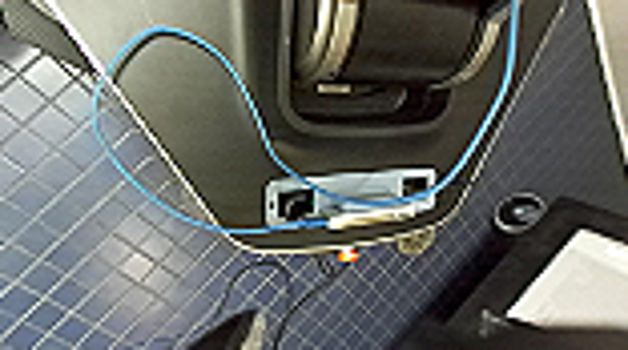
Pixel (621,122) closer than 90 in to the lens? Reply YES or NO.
YES

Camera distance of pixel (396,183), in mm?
425 mm

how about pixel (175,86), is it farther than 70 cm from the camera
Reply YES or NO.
NO

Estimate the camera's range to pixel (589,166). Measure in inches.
47.1 in

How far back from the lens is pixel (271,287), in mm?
781 mm

